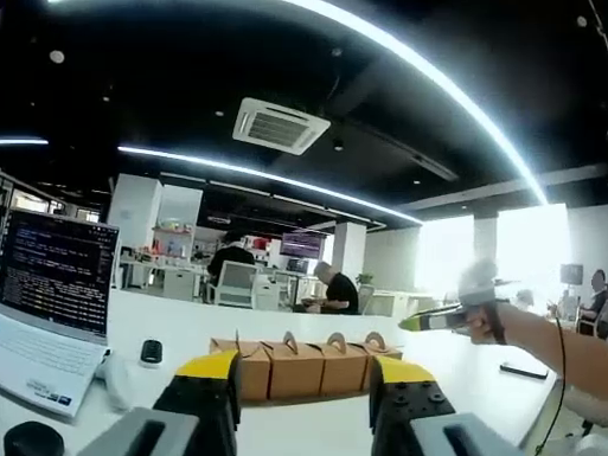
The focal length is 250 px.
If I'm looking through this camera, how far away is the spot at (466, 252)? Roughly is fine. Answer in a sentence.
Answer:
The camera is separated from the spot at (466, 252) by 4.3 m.
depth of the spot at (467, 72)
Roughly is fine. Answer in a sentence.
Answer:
The spot at (467, 72) sits 1.6 m from the camera.
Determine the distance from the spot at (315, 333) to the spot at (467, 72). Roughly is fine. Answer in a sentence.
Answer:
The real-world distance between the spot at (315, 333) and the spot at (467, 72) is approximately 2.5 m.
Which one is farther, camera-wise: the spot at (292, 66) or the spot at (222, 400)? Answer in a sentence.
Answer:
Comparing the spot at (292, 66) with the spot at (222, 400), the object at greater depth is the spot at (292, 66).
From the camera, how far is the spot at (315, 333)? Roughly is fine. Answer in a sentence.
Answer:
From where the picture was taken, the spot at (315, 333) is about 0.9 m away.
